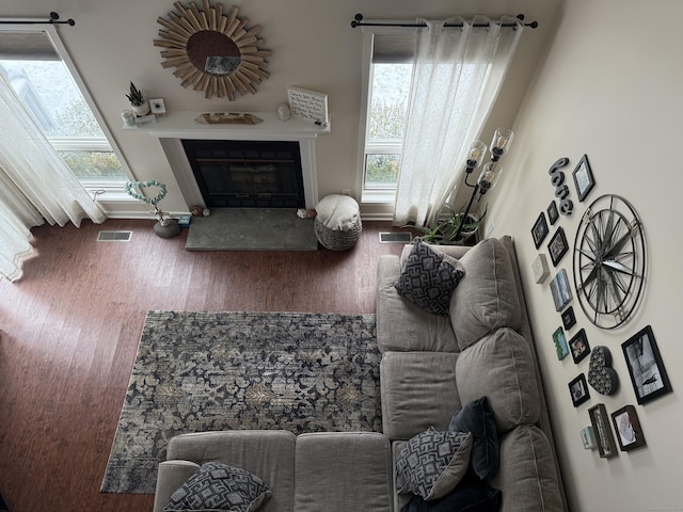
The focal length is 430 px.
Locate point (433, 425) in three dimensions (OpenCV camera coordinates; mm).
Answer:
(564, 1034, 2625)

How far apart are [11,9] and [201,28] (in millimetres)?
1114

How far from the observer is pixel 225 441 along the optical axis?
8.43 ft

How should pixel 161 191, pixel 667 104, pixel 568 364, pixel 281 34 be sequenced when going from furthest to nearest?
1. pixel 161 191
2. pixel 281 34
3. pixel 568 364
4. pixel 667 104

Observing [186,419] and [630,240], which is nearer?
[630,240]

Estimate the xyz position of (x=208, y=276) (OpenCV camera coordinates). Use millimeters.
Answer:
(-1164, 182, 3760)

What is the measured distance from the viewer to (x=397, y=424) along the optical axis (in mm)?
2631

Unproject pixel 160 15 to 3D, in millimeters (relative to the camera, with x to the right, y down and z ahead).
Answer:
(-1104, -1468, 2619)

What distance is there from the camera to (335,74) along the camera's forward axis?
2939 millimetres

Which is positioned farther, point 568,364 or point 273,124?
point 273,124

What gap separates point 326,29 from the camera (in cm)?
269

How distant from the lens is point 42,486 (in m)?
2.85

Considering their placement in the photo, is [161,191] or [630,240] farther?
[161,191]

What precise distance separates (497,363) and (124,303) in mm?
2962

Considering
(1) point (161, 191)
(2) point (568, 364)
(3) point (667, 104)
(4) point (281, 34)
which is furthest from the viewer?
(1) point (161, 191)

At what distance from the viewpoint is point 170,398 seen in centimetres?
312

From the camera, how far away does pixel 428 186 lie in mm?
3535

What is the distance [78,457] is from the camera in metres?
2.95

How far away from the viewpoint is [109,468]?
2.89 meters

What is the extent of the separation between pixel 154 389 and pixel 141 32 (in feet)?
8.01

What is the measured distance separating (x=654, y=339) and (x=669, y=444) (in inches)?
15.0

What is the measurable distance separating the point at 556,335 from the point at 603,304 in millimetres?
458

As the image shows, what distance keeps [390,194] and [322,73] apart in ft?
4.43
